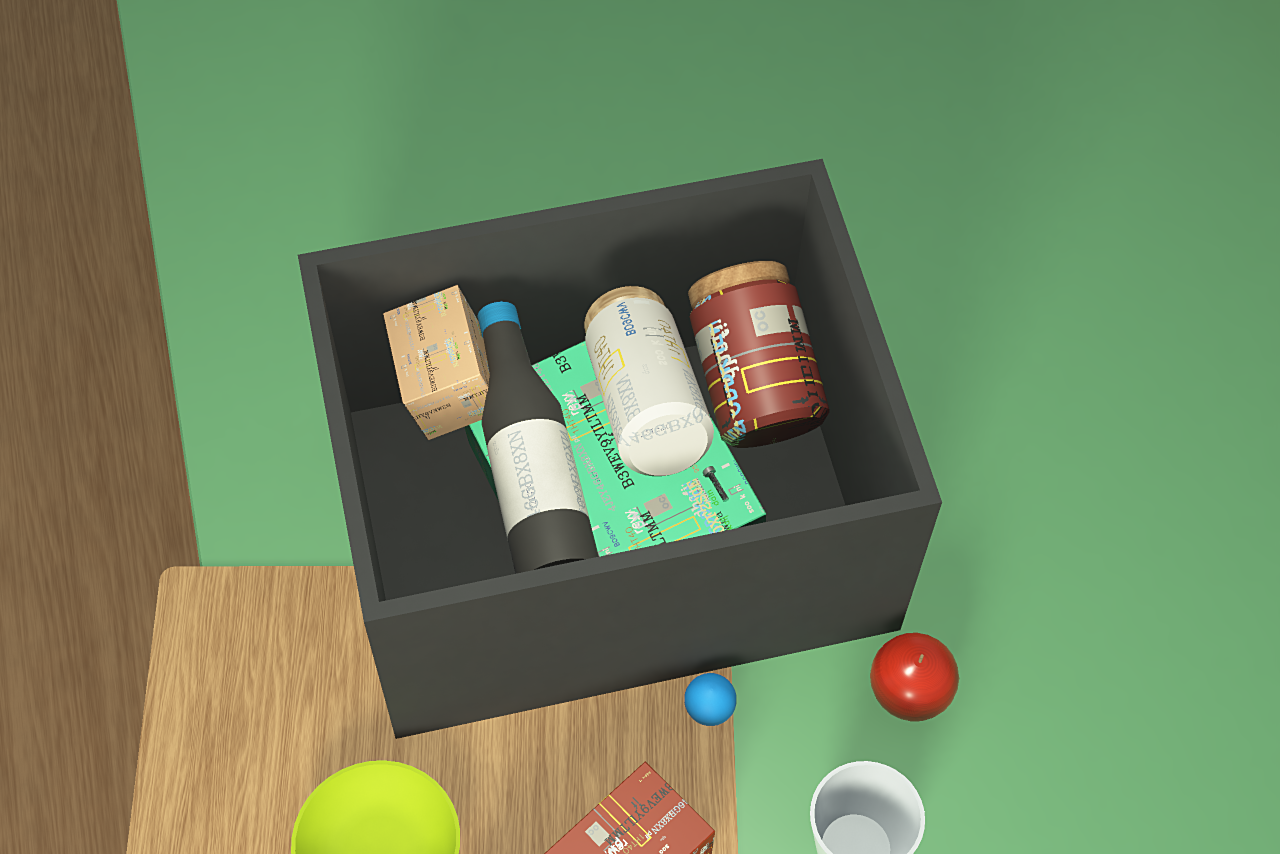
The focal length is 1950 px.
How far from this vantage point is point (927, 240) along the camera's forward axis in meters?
1.712

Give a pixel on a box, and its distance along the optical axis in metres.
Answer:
(439, 361), 1.438 metres

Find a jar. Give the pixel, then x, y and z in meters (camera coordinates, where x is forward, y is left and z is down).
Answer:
(756, 355), at (1.422, -0.085, -0.052)

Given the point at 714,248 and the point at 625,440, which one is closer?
the point at 625,440

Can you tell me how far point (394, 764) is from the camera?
1442mm

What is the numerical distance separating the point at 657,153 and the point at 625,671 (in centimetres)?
51.7

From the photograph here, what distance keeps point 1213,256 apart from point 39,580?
135.1 cm

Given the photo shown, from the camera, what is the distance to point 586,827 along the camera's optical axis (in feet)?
4.520

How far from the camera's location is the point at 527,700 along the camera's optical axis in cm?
147.3

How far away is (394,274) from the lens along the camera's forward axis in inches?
57.40

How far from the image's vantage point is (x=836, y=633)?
1.502 meters

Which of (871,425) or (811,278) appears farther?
(811,278)

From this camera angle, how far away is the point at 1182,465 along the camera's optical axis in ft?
5.267

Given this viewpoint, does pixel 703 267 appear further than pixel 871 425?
Yes

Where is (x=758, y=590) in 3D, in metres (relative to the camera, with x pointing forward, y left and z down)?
(1.394, -0.085, 0.117)

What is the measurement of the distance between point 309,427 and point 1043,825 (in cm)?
66.5

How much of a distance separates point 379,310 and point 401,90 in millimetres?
365

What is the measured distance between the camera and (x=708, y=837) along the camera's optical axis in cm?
137.6

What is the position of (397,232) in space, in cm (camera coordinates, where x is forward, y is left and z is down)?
(170.9, 21.2, -17.0)
